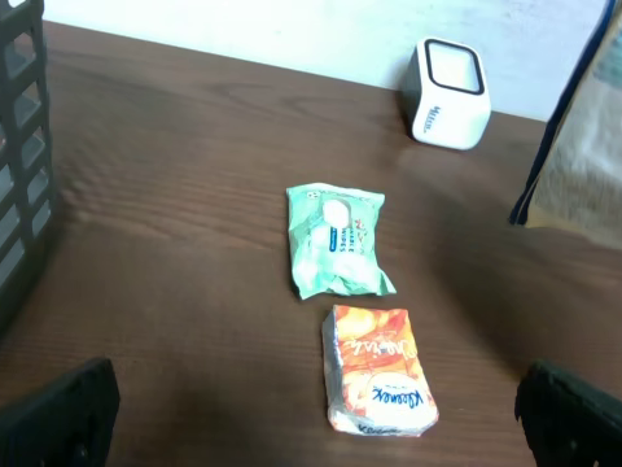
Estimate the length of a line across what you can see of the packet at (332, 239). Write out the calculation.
Real size ≈ 6.2 cm
Opposite edges: (289, 242), (373, 237)
Size in pixels = √((373 - 289)² + (242 - 237)²) = 84 px
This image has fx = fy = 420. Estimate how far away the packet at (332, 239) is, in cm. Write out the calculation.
Depth = focal length · real size / size in pixels = 420 · 6.2 / 84 = 31.0 cm
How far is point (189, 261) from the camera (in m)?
0.29
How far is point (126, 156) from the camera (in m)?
0.36
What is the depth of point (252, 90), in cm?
49.8
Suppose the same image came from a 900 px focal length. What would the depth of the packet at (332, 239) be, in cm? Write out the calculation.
Depth = focal length · real size / size in pixels = 900 · 6.2 / 84 = 66.4 cm
